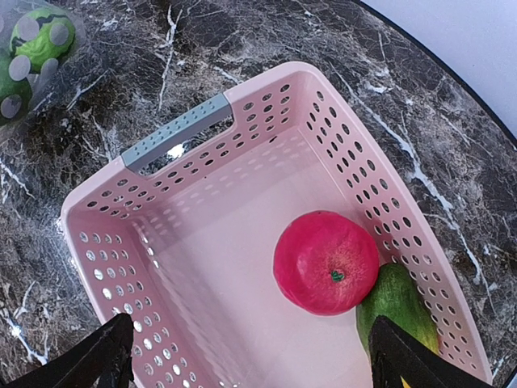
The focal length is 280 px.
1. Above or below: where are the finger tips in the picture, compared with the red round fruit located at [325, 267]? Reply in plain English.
In the picture, the finger tips are below the red round fruit located at [325, 267].
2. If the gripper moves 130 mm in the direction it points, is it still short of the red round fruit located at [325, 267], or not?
nope
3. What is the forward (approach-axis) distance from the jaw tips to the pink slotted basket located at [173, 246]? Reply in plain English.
Looks like 130 mm.
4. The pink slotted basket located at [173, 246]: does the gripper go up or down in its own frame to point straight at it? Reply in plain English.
You'd move down.
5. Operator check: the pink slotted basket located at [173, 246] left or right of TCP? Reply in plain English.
The pink slotted basket located at [173, 246]? left.
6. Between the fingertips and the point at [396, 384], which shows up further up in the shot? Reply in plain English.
The fingertips are further up in the shot.
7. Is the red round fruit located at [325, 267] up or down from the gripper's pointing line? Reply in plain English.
It's down.
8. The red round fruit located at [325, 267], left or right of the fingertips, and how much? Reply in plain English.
Best guess: 45 mm right.
